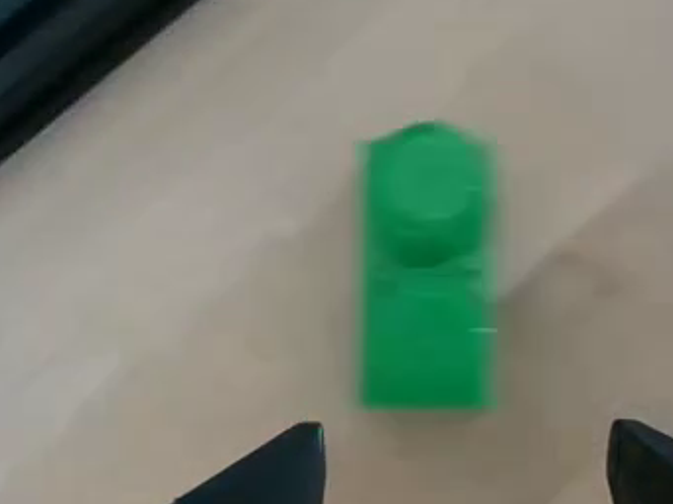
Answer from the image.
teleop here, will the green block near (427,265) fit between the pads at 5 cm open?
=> yes
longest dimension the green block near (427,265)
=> 5.8 cm
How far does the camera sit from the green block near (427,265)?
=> 13.4 cm
